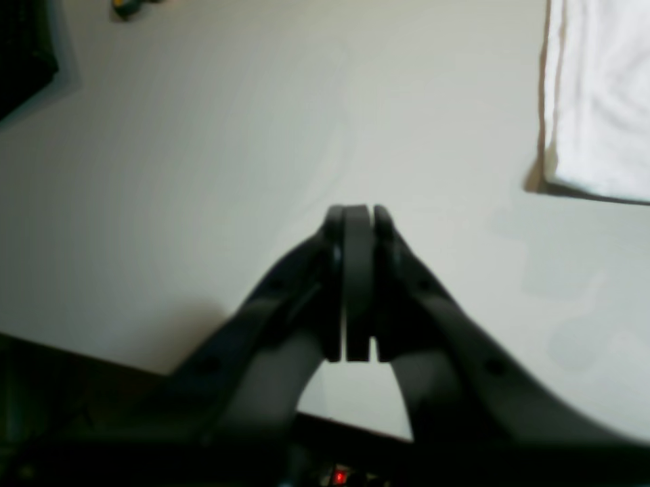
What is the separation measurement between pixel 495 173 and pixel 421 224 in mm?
54

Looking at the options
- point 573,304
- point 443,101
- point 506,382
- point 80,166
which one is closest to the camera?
point 506,382

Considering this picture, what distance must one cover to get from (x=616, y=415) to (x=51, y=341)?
1.109 ft

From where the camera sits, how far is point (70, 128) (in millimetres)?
390

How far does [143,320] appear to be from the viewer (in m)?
0.25

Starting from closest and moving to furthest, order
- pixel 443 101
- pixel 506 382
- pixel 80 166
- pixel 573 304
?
pixel 506 382 < pixel 573 304 < pixel 443 101 < pixel 80 166

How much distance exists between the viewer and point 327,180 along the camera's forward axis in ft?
0.82

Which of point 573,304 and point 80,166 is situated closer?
point 573,304

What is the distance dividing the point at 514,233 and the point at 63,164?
15.61 inches

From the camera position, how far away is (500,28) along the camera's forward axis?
0.838ft

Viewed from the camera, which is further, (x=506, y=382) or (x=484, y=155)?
(x=484, y=155)

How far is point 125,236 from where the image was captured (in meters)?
0.30

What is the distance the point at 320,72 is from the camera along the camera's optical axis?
0.30m

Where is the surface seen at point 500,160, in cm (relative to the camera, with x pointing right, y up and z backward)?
(10.5, 5.0, -21.3)

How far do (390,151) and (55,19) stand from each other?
552 mm

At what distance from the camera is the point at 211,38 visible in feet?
1.27

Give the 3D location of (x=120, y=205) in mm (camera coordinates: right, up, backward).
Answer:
(-166, 31, -315)

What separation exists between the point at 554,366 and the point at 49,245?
374 mm

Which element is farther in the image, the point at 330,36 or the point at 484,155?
the point at 330,36

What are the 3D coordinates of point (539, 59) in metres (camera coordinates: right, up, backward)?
(0.142, 0.123, -0.233)

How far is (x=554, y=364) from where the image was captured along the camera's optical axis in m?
0.16

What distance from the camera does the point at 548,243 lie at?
185mm

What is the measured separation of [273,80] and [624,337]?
306 mm
